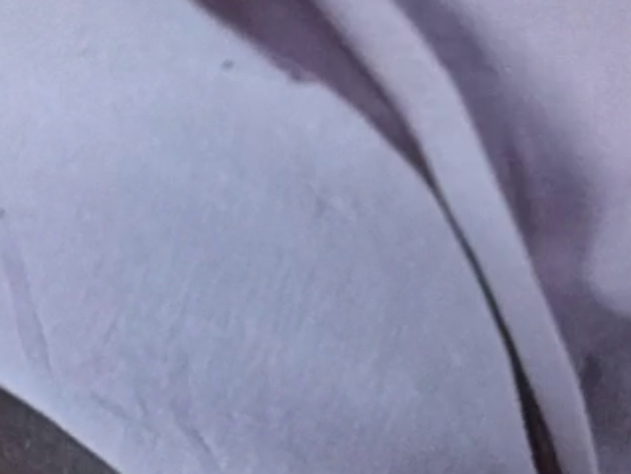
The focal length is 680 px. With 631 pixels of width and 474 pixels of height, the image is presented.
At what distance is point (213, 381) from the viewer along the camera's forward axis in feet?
0.323

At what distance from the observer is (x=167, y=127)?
0.098 m

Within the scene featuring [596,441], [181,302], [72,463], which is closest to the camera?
[596,441]

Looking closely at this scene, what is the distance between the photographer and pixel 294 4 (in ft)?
0.288

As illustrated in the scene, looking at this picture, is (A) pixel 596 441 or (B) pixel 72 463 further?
(B) pixel 72 463

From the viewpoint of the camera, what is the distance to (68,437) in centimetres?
12.1

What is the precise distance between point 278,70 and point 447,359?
0.044 m

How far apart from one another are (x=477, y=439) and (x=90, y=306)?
0.215 feet

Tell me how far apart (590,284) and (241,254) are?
0.156 feet

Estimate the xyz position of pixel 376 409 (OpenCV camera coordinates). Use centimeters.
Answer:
(0.8, 2.3, 8.8)

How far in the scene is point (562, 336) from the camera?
0.251 ft

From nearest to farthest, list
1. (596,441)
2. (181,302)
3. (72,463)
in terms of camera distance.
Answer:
(596,441), (181,302), (72,463)

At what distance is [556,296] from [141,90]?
0.066m

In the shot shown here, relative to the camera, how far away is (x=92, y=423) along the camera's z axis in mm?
111

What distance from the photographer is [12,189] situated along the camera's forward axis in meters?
0.115

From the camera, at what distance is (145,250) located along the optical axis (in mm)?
102

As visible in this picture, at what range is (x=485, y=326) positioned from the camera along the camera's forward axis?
0.263ft

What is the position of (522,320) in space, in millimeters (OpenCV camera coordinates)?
(25, 10, 77)

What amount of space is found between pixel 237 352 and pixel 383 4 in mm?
52

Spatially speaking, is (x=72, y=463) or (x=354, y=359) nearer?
(x=354, y=359)

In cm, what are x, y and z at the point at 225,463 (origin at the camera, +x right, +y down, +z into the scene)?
(-1.4, 3.4, 9.8)

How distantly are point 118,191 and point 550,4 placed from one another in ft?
0.227

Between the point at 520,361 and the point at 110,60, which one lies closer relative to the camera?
the point at 520,361
